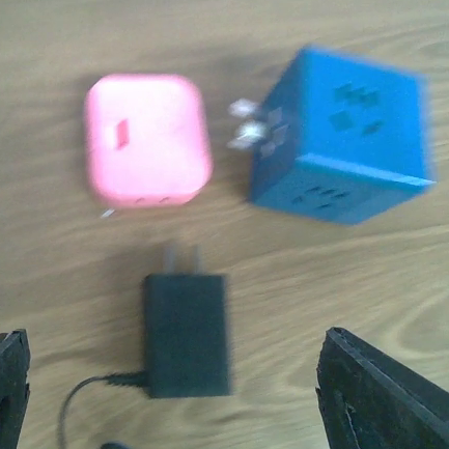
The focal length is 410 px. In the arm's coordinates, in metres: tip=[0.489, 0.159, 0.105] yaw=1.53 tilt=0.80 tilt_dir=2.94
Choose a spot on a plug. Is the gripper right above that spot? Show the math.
Plug: pixel (186, 333)
Where the gripper would land: (143, 356)
Offset right in the picture: about 0.017 m
Offset up in the picture: about 0.009 m
Picture right, in the arm's axes = (cos(yaw), sin(yaw)) = (cos(1.53), sin(1.53)) = (0.041, 0.999)
Picture up, in the arm's axes = (-sin(yaw), cos(yaw)) = (-0.999, 0.041)
Move = offset right * picture right + offset up * picture up = 0.017 * (0.041, 0.999) + 0.009 * (-0.999, 0.041) = (-0.008, 0.017) m
Goal = tip + move = (0.489, 0.159) + (-0.008, 0.017) = (0.481, 0.176) m
Distance to move = sqrt((-0.008)^2 + 0.017^2) = 0.019 m
Lined up (within 0.02 m)? 0.019 < 0.02, so yes
